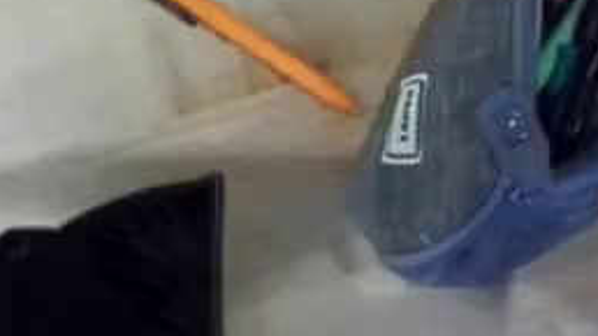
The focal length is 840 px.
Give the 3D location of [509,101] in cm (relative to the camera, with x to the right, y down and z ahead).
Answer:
(7.2, -2.4, 30.0)

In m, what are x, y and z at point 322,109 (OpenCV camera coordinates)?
(0.011, -0.027, 0.387)

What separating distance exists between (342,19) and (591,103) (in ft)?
0.374

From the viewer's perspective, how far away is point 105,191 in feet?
1.206

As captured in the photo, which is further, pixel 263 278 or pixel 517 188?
pixel 263 278

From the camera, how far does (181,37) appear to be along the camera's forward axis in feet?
1.244

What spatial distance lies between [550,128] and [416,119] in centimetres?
6.2

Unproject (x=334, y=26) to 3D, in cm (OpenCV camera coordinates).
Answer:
(1.6, -6.6, 39.1)

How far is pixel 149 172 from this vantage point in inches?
14.62

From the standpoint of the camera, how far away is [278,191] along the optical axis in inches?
15.00

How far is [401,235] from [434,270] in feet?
0.062

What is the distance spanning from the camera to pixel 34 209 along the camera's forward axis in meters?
0.362

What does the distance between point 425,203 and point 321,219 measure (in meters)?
0.063

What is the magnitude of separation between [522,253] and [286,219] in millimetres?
101

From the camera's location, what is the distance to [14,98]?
0.365m

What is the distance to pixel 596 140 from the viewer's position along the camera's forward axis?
33.5 cm

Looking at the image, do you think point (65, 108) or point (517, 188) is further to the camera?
point (65, 108)

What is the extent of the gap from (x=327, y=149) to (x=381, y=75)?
0.141 feet

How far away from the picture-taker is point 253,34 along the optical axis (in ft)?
1.234

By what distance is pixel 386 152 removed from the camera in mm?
358
